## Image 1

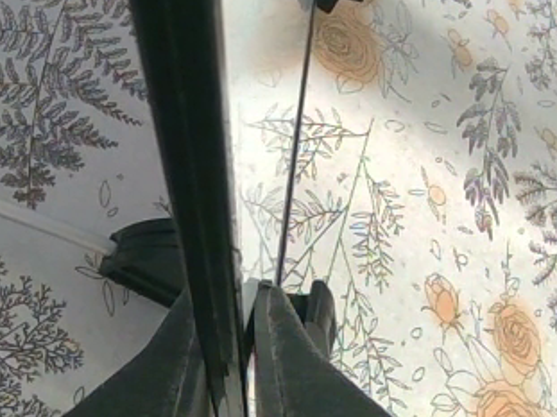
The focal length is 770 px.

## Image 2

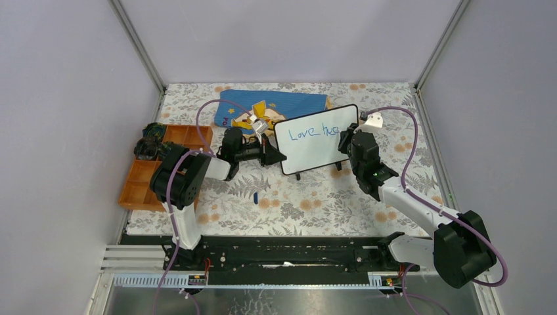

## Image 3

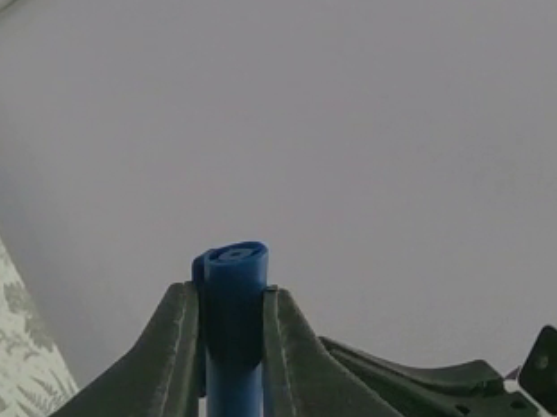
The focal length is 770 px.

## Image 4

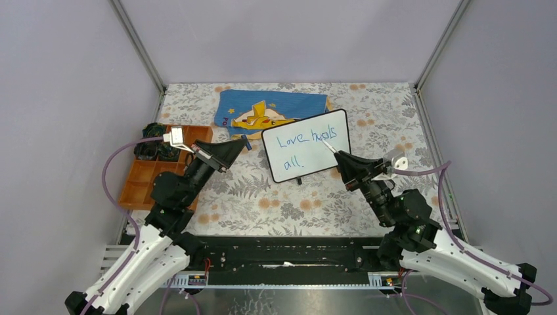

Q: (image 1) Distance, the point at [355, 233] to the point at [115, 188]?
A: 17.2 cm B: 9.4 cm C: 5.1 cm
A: B: 9.4 cm
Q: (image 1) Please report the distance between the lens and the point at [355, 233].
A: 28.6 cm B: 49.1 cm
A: A: 28.6 cm
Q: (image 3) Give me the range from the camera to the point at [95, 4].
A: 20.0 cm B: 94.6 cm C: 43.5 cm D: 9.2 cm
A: B: 94.6 cm
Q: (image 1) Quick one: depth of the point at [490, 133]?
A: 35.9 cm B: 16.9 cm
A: A: 35.9 cm
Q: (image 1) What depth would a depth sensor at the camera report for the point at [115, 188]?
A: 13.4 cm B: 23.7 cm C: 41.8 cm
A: B: 23.7 cm
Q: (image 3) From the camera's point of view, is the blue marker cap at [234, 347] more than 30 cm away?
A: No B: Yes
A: A: No
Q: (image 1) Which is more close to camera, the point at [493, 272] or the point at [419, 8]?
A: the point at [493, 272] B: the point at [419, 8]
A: A: the point at [493, 272]
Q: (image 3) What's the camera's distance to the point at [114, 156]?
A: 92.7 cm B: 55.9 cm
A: A: 92.7 cm
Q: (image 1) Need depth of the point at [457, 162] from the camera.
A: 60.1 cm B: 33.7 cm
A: B: 33.7 cm
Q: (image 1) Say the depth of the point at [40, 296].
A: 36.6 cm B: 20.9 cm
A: B: 20.9 cm
